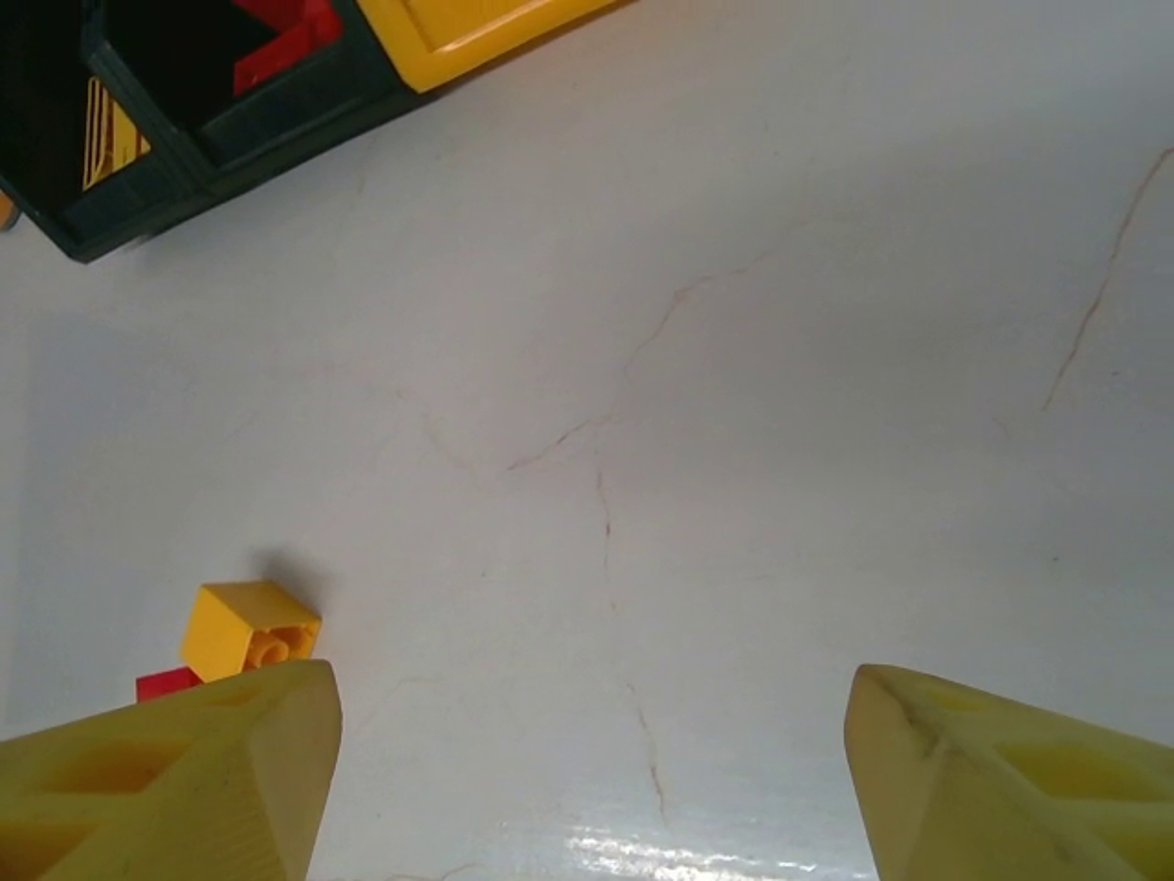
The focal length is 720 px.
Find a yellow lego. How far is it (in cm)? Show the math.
Pixel: (246, 624)
Edge pixels: (184, 639), (305, 609)
Apparent span = √((305 - 184)² + (639 - 609)²) = 125 px
Physical span ≈ 4.6 cm
Depth = focal length · physical span / apparent span = 720 · 4.6 / 125 = 26.5 cm
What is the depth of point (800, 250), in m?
0.203
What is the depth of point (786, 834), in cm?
18.8
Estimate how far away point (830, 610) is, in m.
0.188
